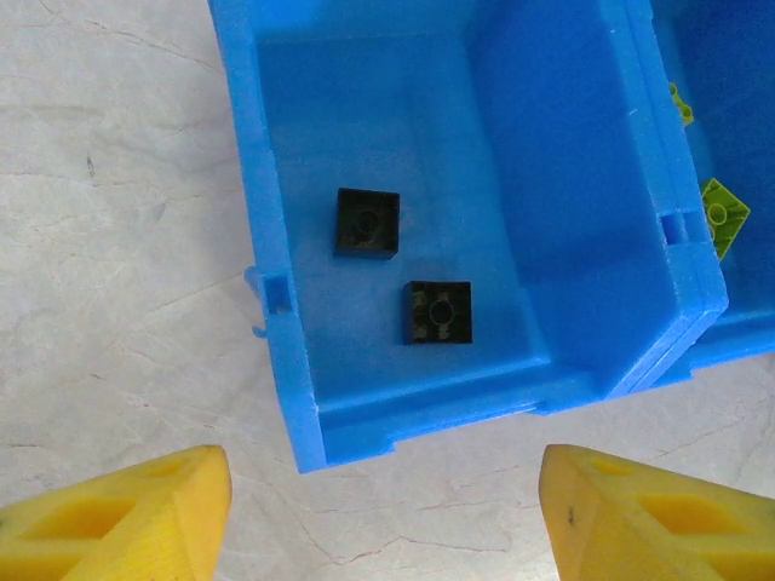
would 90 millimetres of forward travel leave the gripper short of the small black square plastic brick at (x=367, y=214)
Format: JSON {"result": true}
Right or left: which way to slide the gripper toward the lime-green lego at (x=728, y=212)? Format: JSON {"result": "right"}
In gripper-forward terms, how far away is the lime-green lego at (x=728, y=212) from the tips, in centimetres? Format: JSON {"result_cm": 20.8}
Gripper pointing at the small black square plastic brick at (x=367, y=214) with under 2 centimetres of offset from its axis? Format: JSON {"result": true}
